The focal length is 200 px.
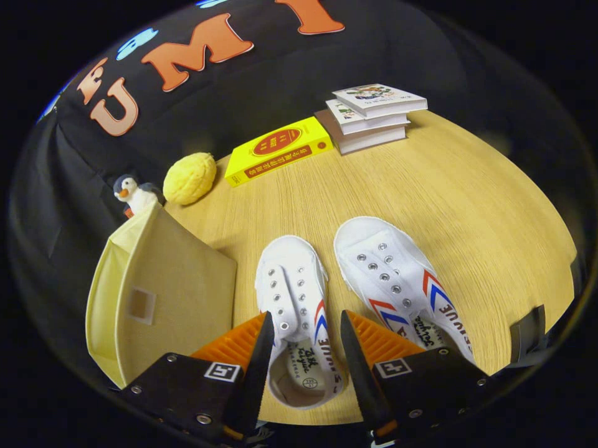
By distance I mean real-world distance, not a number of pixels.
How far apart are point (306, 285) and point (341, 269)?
4.2 cm

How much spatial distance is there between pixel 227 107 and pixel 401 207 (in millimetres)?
672

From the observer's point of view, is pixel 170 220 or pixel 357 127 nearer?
pixel 170 220

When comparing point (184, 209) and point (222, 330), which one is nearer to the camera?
point (222, 330)

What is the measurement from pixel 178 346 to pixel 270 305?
11.5cm

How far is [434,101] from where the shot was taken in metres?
0.511

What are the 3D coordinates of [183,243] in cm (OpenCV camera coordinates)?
(-13.9, 2.6, 21.8)

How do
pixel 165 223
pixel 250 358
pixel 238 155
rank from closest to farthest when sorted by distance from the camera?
pixel 250 358 < pixel 165 223 < pixel 238 155

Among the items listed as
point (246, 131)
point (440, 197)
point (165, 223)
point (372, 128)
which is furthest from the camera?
point (246, 131)

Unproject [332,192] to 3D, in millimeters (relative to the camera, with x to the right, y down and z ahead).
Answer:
(58, -63, 346)

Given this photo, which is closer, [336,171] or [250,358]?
[250,358]

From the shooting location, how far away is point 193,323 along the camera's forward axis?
0.180 m

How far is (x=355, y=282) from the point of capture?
7.33 inches

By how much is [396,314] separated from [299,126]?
54.6 centimetres

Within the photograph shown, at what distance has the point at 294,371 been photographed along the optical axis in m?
0.138

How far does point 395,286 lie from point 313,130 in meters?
0.438

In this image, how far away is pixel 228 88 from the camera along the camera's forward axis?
513mm

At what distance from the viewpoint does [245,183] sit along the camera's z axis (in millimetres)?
484

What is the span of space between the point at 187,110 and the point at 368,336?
2.796 ft

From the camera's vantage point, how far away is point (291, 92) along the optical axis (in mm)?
550

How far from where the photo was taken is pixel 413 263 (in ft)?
0.559

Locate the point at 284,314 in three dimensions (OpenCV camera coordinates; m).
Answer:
(-0.015, 0.103, 0.184)

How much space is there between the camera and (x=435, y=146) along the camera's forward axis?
0.327 m
